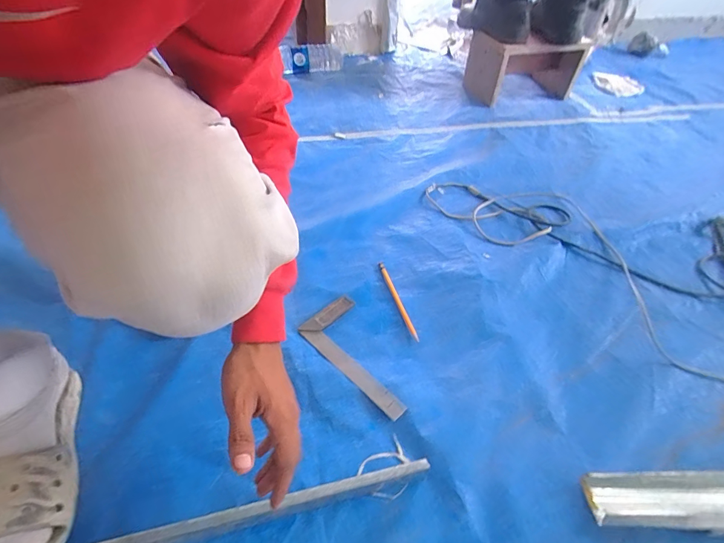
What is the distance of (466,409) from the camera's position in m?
0.525

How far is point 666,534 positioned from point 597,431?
11.7 centimetres

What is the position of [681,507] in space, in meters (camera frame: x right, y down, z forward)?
(0.364, 0.270, 0.443)

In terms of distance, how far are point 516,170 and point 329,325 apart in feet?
2.083

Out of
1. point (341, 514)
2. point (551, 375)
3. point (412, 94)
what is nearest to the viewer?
point (341, 514)

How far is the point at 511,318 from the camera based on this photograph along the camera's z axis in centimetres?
63.2

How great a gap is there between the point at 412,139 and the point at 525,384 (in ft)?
2.337

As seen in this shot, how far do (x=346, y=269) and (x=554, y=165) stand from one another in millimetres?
631

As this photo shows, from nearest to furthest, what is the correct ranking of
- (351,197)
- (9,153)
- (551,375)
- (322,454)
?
(9,153) < (322,454) < (551,375) < (351,197)

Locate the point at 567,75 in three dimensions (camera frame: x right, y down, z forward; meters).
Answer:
(0.641, -0.611, 1.209)

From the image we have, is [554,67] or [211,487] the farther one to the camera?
[554,67]

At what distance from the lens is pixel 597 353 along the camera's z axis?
23.96 inches

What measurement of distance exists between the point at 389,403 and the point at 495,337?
0.655ft

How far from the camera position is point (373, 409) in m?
0.523

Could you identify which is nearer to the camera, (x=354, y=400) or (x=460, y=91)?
(x=354, y=400)

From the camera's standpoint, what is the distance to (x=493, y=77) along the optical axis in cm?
112.6

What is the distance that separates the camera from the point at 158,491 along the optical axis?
0.445 metres

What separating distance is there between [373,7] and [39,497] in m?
1.511

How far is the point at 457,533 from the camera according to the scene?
0.436 meters

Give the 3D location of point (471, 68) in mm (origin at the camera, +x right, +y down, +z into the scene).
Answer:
(336, -625, 1192)

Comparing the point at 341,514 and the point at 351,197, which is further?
the point at 351,197

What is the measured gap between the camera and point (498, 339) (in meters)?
0.598

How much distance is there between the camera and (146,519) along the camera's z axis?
1.387ft
